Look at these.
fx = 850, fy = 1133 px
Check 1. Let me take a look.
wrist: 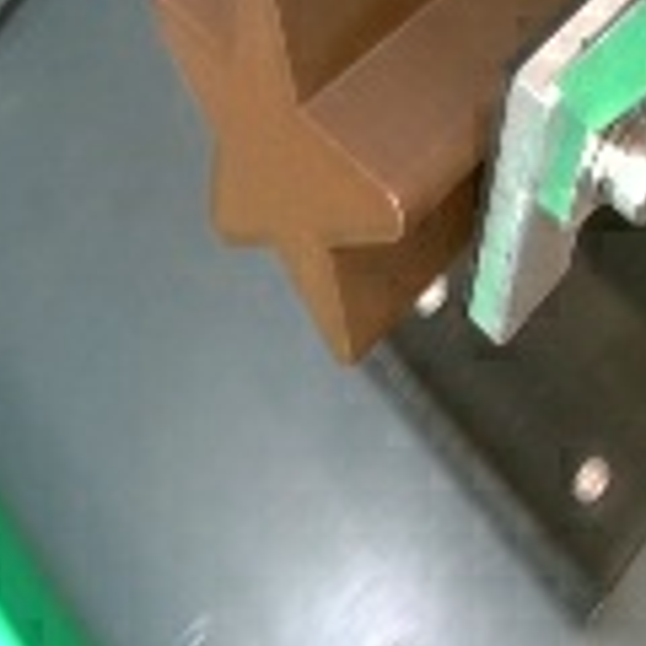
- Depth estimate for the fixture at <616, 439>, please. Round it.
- 11 inches
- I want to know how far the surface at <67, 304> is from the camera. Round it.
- 14 inches
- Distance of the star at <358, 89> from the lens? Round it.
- 5 inches
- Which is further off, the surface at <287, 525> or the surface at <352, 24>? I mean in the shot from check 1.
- the surface at <287, 525>
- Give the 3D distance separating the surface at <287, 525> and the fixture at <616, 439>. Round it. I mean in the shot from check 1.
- 5 inches
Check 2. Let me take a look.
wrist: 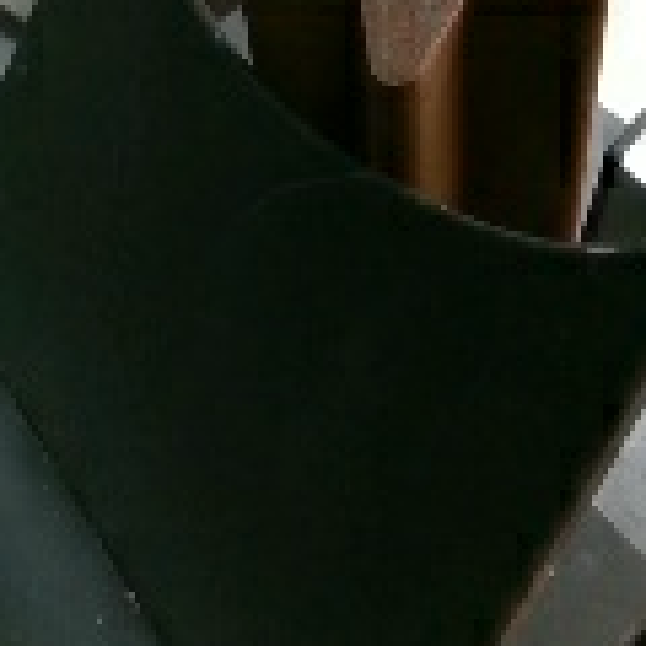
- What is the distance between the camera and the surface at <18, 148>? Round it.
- 6 inches
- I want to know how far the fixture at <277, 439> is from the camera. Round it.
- 5 inches
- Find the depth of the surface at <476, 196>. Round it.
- 5 inches
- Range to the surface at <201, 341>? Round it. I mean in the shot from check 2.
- 5 inches
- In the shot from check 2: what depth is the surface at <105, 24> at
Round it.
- 6 inches
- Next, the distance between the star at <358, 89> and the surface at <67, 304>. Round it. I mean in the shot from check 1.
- 11 inches
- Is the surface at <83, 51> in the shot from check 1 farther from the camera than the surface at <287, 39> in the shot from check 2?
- yep
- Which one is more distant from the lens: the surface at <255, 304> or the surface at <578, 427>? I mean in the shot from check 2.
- the surface at <255, 304>
